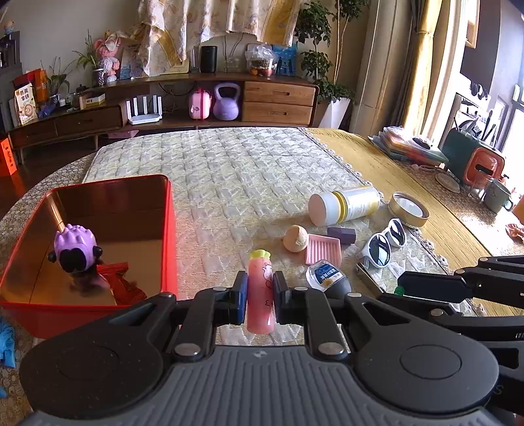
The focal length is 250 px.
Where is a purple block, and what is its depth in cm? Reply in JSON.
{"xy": [341, 235], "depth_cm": 30.1}
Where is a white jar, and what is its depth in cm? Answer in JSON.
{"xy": [344, 204], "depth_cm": 31.0}
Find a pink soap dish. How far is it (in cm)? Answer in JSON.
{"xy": [323, 250], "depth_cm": 29.2}
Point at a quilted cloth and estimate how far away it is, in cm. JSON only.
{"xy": [229, 177], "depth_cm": 41.0}
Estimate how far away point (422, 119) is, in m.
1.413
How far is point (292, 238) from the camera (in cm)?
27.9
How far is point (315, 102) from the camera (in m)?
1.582
